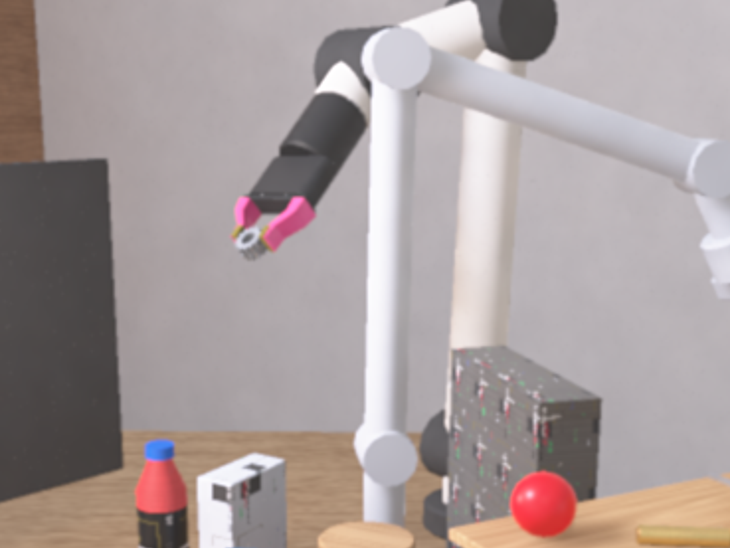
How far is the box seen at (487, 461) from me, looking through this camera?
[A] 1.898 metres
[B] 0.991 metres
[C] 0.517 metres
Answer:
[B]
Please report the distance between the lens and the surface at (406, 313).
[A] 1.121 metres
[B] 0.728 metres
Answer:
[A]
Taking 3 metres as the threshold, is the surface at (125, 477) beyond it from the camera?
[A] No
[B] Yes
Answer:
[A]
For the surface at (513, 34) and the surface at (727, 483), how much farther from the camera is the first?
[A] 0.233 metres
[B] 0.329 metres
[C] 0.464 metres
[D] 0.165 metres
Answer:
[C]
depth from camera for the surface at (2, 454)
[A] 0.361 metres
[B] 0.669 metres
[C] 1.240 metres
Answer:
[C]
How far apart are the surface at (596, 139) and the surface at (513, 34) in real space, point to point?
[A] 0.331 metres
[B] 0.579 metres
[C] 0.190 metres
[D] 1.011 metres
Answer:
[C]
